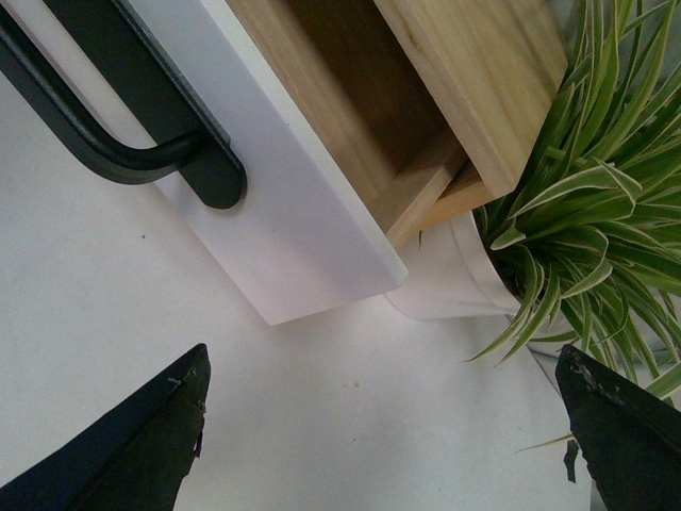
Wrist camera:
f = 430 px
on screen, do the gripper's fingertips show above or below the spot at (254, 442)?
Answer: above
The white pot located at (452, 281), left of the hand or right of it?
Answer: right
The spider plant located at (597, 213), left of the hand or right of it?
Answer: right
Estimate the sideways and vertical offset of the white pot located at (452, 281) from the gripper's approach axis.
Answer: right: 3.4 inches and down: 5.1 inches
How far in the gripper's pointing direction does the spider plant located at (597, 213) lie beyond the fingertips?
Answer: 7.0 inches
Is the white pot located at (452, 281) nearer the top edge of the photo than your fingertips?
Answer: yes
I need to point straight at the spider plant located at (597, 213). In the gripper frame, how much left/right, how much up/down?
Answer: right: 6.2 inches and down: 1.6 inches
